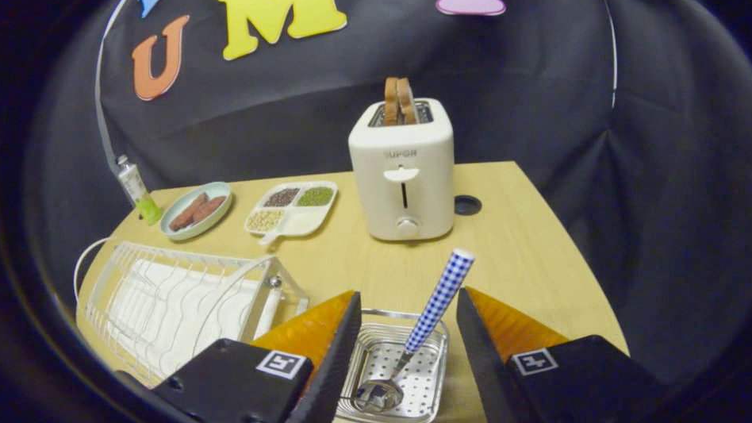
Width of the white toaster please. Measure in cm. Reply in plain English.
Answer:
From the image, the width of the white toaster is estimated at 11.1 centimeters.
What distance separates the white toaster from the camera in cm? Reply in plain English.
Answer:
The white toaster is at a depth of 26.0 centimeters.
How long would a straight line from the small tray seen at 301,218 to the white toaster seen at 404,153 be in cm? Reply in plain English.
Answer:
As the crow flies, the small tray seen at 301,218 to the white toaster seen at 404,153 is 23.3 centimeters.
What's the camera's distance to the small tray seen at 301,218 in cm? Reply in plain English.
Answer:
The small tray seen at 301,218 is at a depth of 39.0 centimeters.
